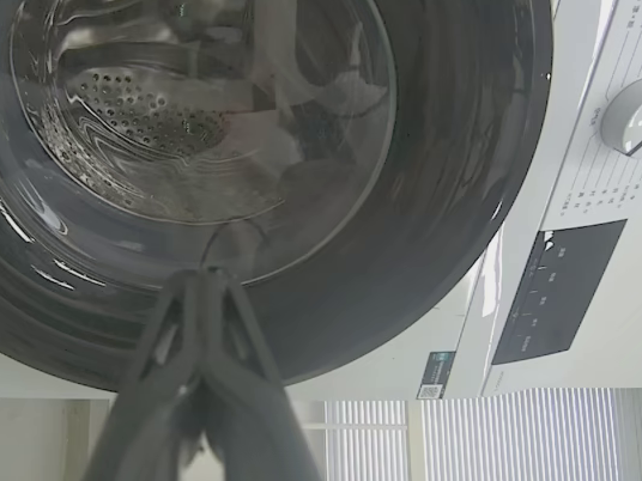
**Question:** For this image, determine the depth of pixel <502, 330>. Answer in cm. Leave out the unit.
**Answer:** 57.4

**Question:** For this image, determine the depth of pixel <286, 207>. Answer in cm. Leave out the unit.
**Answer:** 49.1

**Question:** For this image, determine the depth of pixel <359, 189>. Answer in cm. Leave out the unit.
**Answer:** 46.2

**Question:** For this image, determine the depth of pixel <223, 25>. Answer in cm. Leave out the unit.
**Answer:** 42.0

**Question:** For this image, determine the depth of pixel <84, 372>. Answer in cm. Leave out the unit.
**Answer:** 48.1

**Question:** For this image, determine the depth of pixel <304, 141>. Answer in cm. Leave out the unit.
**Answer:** 46.4

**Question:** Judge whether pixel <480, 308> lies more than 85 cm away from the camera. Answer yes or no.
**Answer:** No

